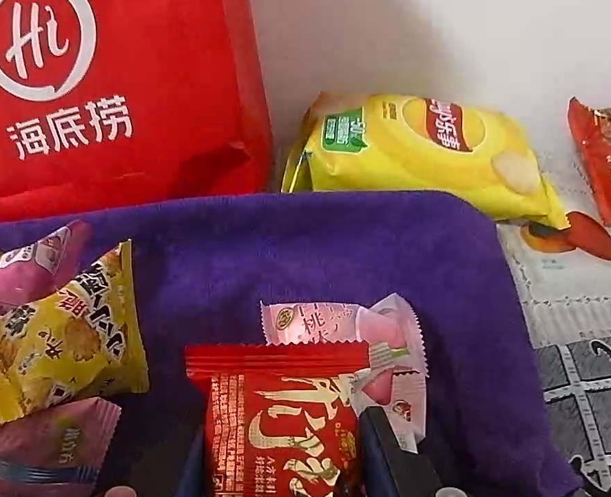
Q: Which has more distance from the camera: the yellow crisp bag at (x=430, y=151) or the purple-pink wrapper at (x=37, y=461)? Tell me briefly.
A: The yellow crisp bag, I'd say.
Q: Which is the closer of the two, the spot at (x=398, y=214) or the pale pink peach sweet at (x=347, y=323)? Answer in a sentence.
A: The pale pink peach sweet at (x=347, y=323) is closer to the camera.
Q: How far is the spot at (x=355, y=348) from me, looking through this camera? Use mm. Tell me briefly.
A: Depth: 121mm.
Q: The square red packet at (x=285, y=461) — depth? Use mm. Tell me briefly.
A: 92mm or so.
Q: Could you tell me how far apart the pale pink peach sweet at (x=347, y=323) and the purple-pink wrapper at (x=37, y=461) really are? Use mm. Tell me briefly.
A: Roughly 135mm in a straight line.
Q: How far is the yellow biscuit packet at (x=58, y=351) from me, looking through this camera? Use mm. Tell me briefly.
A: Estimated at 124mm.
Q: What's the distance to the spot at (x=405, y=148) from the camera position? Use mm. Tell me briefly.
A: Approximately 261mm.
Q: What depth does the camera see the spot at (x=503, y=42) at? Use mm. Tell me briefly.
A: About 303mm from the camera.
